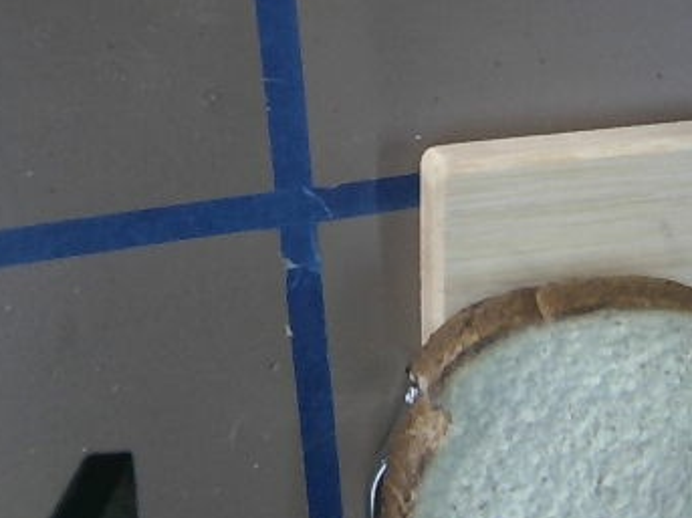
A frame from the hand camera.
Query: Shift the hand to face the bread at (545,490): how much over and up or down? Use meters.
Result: Right: 0.041 metres, then down: 0.048 metres
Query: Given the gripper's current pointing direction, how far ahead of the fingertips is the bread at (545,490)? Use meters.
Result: Approx. 0.083 metres
